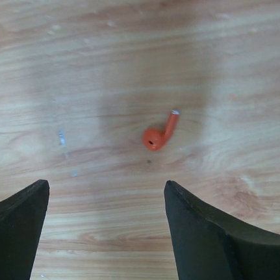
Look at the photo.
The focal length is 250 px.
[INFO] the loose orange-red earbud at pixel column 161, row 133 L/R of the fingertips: right
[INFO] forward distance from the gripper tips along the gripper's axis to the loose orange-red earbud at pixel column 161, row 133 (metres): 0.046
